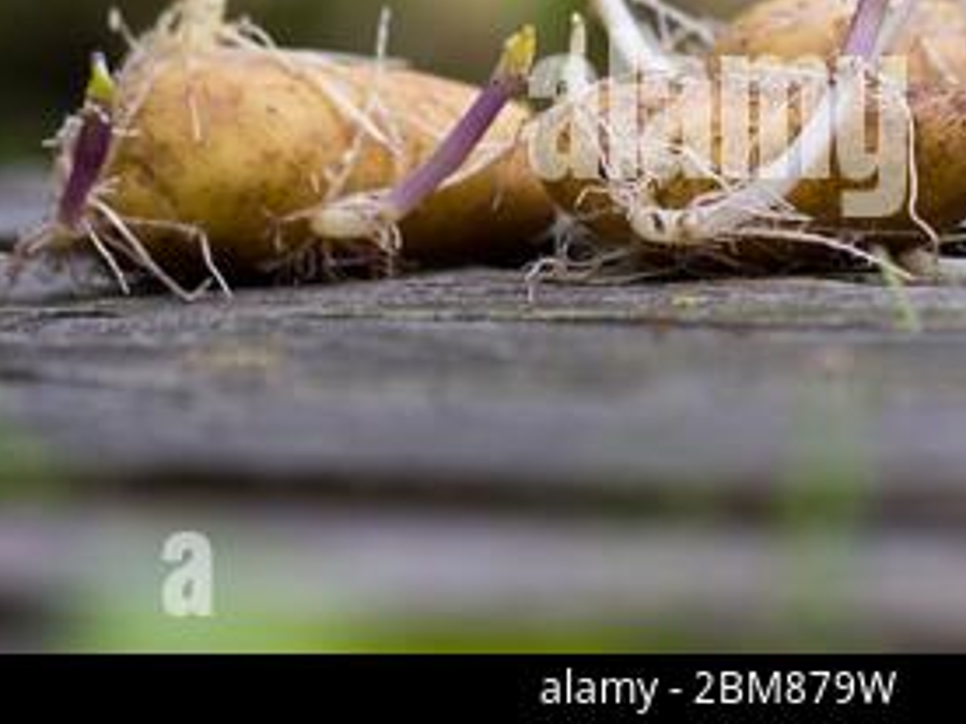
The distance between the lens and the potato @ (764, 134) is 55.7 cm.
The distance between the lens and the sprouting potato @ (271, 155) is 59.6 cm.
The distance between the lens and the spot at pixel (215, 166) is 59.2 cm.
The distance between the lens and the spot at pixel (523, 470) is 41.3 cm.
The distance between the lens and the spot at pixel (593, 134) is 56.3 cm.
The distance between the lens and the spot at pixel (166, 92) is 60.1 cm.
